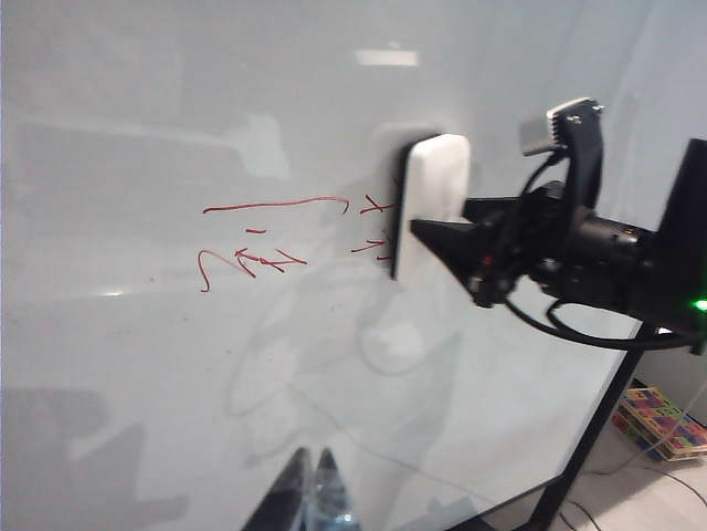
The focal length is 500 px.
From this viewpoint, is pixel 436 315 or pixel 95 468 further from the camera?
pixel 436 315

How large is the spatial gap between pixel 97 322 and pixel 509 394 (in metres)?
0.53

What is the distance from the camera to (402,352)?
1.683ft

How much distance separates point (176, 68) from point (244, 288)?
158 millimetres

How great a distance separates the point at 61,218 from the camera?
287mm

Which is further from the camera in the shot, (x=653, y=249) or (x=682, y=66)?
(x=682, y=66)

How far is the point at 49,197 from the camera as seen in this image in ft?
0.92

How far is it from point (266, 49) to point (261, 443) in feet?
1.09

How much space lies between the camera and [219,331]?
379mm

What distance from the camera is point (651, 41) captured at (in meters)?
0.49

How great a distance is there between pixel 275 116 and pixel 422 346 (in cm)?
29.6

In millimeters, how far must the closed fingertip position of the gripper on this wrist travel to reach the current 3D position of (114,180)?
256

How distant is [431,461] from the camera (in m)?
0.65

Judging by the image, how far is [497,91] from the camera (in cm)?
41.9

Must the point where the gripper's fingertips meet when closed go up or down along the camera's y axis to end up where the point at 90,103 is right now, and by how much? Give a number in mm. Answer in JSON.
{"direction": "up", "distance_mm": 125}

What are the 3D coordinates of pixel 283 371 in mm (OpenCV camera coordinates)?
(-69, 90, 435)

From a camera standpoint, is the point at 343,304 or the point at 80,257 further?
the point at 343,304

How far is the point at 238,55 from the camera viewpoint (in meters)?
0.30

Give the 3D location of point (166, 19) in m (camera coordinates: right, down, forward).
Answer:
(-0.106, -0.133, 0.271)

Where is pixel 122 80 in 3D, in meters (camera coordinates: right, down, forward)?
(-0.130, -0.101, 0.273)

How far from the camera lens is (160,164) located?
11.90 inches

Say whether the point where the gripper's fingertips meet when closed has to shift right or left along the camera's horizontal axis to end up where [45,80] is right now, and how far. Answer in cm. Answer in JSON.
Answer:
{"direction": "left", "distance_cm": 15.1}

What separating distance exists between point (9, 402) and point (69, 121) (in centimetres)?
18.4

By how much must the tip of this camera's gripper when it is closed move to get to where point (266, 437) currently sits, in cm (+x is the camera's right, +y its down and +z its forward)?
(-7.9, 11.8, 36.6)

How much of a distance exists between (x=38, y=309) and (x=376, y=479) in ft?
1.40
